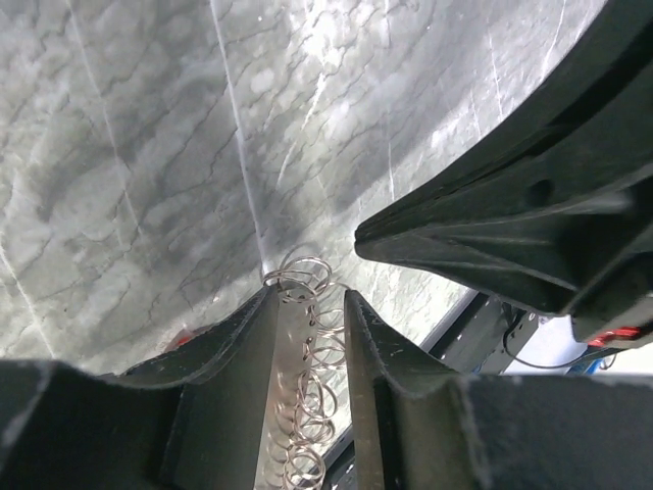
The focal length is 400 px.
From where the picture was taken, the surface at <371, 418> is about 6.9 cm away.
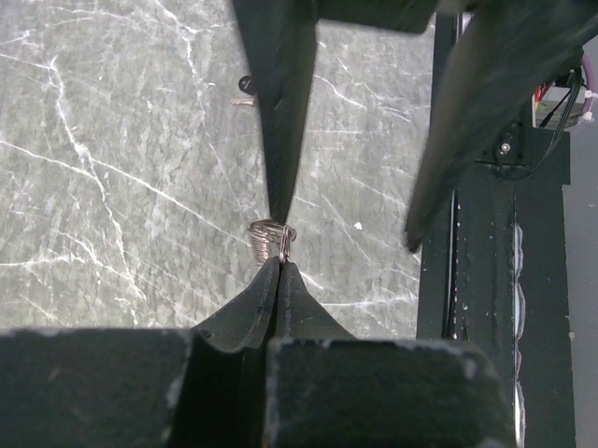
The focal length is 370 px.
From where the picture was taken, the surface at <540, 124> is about 43.2 cm away.
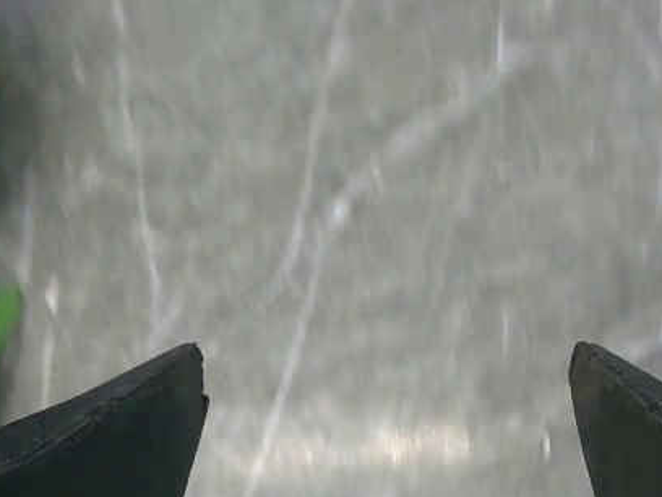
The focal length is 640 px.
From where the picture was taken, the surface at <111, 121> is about 52.4 cm away.
